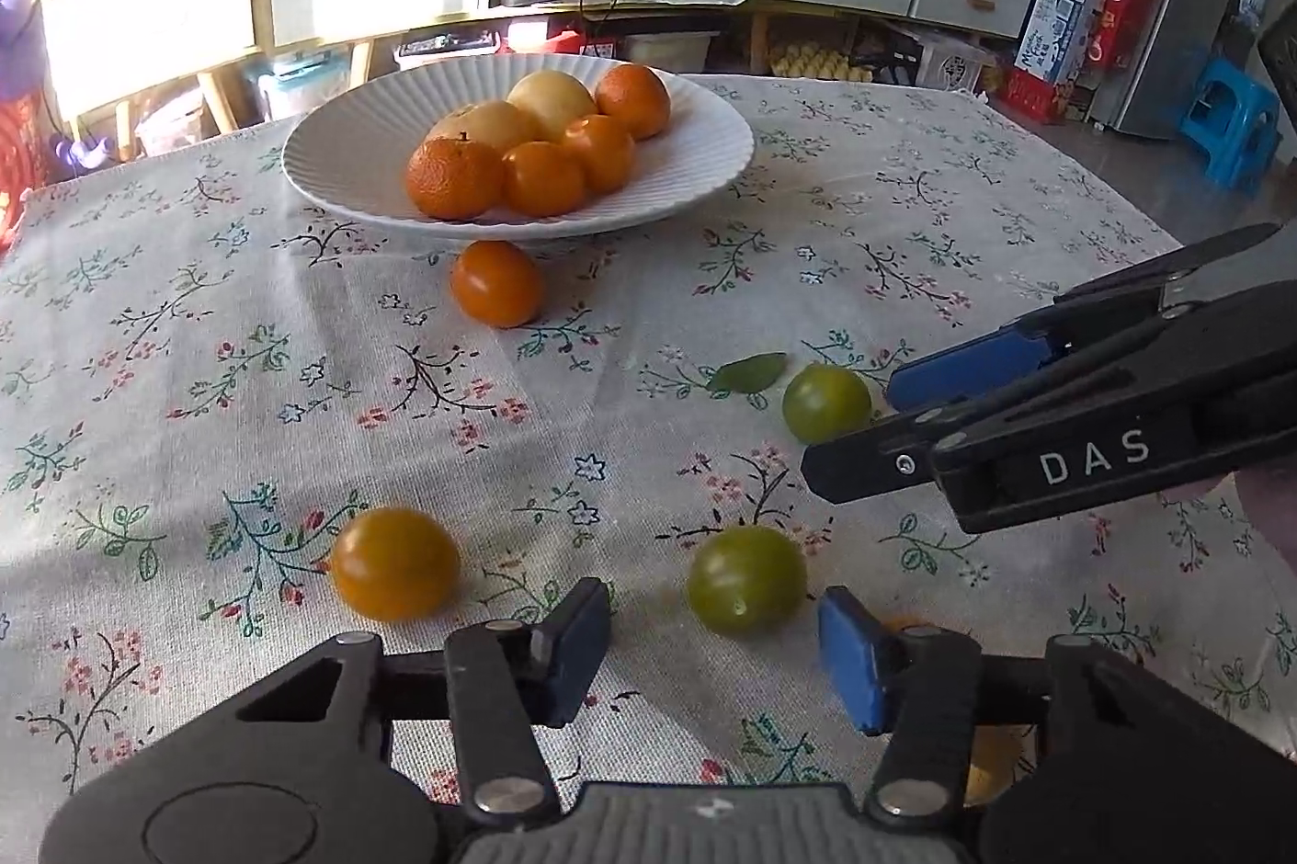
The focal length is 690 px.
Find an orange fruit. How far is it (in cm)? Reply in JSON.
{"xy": [396, 563], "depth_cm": 14.5}
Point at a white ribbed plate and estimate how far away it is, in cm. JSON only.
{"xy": [698, 128], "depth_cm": 30.7}
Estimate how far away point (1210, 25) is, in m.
1.595
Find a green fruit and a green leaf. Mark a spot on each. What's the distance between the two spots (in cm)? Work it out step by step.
Green fruit: pixel (747, 578), depth ≈ 15.9 cm
Green leaf: pixel (750, 371), depth ≈ 23.7 cm
Offset across the image ≈ 5.6 cm
Depth offset = 23.7 − 15.9 = 7.8 cm
Straight-line distance = √(offset across the image² + depth offset²) = √(5.6² + 7.8²) = 9.6 cm
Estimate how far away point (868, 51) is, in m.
1.557
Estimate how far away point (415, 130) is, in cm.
29.6
